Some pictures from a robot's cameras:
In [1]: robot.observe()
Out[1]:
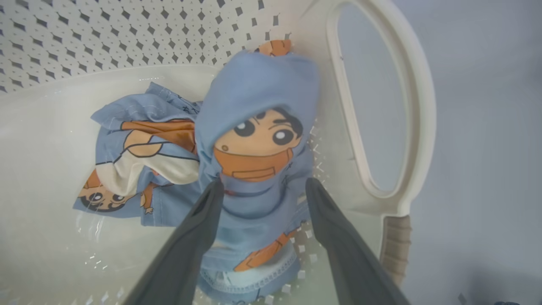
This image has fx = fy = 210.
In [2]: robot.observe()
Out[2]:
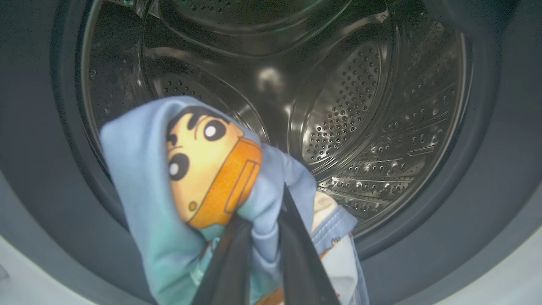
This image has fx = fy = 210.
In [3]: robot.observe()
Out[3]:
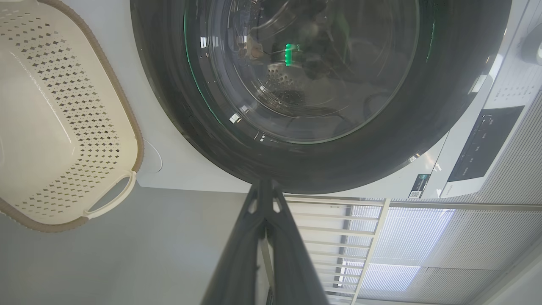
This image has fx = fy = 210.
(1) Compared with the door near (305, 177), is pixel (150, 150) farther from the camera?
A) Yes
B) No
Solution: A) Yes
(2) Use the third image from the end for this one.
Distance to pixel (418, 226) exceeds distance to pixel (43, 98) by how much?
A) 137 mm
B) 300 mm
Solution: A) 137 mm
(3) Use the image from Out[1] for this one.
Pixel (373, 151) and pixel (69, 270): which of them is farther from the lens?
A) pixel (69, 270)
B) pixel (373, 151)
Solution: B) pixel (373, 151)
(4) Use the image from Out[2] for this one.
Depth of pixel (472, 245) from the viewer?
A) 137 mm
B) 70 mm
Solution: A) 137 mm
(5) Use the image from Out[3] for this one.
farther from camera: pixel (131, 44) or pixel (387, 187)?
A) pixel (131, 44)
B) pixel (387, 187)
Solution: B) pixel (387, 187)
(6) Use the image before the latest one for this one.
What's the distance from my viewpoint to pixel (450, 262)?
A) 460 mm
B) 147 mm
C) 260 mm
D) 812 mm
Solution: B) 147 mm
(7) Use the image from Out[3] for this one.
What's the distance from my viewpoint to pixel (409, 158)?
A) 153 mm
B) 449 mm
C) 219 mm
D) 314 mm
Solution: D) 314 mm
